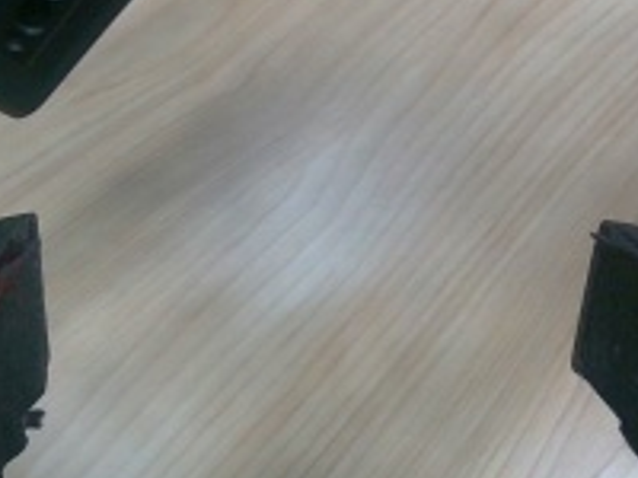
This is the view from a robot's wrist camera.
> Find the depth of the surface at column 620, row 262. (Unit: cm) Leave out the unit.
9.5
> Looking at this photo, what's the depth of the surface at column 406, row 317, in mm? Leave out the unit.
233
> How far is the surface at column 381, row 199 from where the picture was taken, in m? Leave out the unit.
0.257
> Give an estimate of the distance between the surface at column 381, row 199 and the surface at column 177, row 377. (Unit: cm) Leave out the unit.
9.8
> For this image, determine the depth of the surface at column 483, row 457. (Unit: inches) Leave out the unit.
8.2
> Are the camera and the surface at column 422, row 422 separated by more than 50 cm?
no
